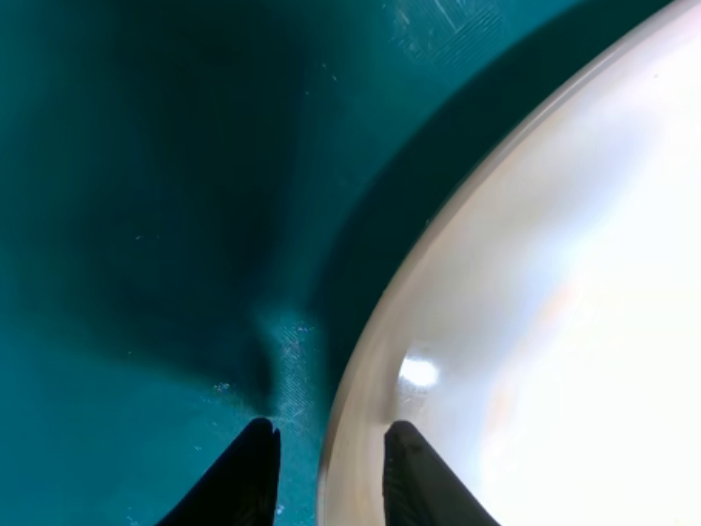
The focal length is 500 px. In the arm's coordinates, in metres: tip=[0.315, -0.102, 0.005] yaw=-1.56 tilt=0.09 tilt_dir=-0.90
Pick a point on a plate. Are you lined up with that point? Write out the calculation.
Plate: pixel (607, 266)
Where the gripper would land: (326, 422)
Error right in the picture ≈ 0.051 m
Error up in the picture ≈ 0.033 m
Picture right, in the arm's axes = (cos(yaw), sin(yaw)) = (cos(-1.56), sin(-1.56)) = (0.011, -1.000)
Picture up, in the arm's axes = (-sin(yaw), cos(yaw)) = (1.000, 0.011)
Move = error right * picture right + error up * picture up = 0.051 * (0.011, -1.000) + 0.033 * (1.000, 0.011) = (0.034, -0.051) m
New position = tip + move = (0.315, -0.102) + (0.034, -0.051) = (0.349, -0.153) m
Distance to move = sqrt(0.034^2 + (-0.051)^2) = 0.061 m
Lined up (within 0.02 m)? 0.061 >= 0.02, so no
